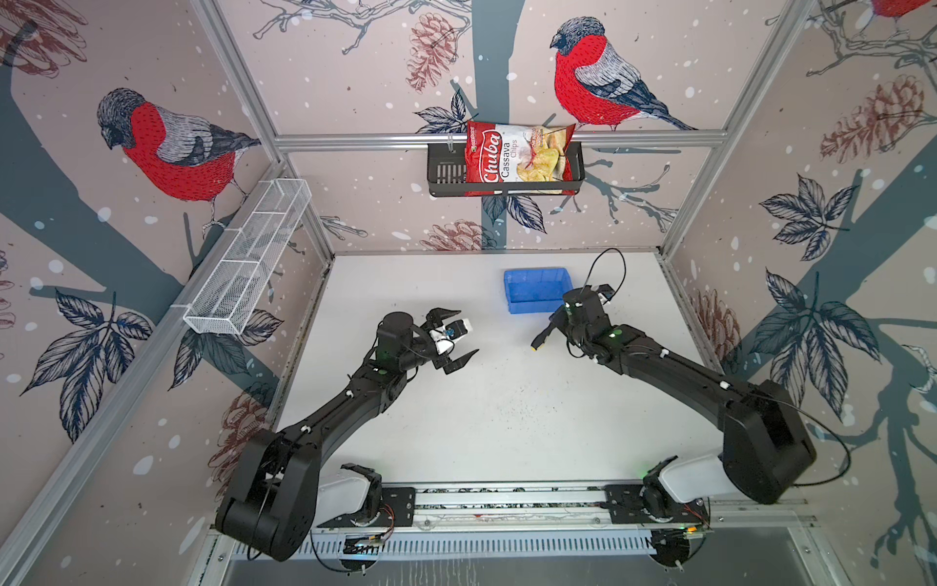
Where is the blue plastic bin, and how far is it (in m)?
(528, 291), 1.110 m
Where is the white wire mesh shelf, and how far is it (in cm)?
(232, 293), 72.6 cm
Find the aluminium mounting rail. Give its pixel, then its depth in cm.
(441, 507), 75.9 cm
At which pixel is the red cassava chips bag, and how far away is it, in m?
(497, 152), 0.891 m
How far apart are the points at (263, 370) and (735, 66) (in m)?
1.379
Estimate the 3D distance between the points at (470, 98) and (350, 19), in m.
0.306
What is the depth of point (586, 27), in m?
0.788
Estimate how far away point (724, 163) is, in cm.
98.1
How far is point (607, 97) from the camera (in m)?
0.897
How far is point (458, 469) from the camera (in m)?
0.805
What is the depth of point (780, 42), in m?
0.769
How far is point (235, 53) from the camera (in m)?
0.781
